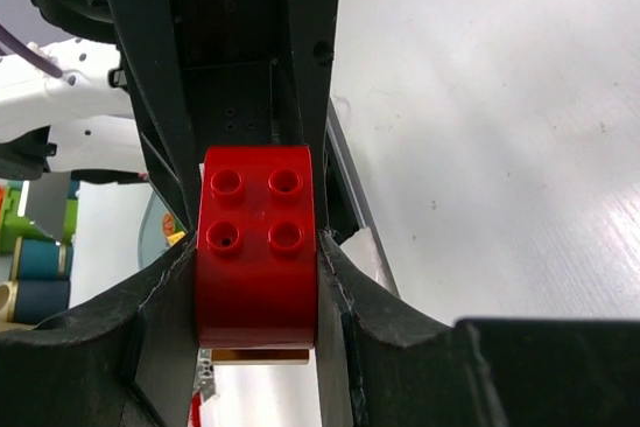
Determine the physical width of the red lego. 3.1 centimetres or so.
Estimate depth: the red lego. That's 11.7 centimetres.
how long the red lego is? Maybe 5.7 centimetres.
